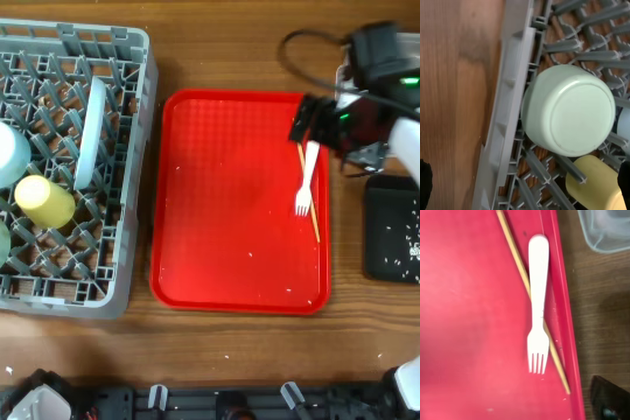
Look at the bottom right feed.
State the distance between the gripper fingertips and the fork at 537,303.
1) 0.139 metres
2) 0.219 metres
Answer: 1) 0.139 metres
